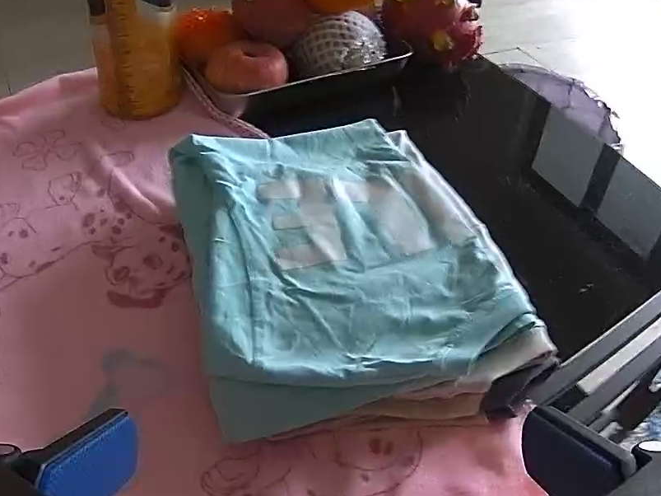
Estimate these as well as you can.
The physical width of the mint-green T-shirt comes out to 218 mm.
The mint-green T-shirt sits 419 mm from the camera.
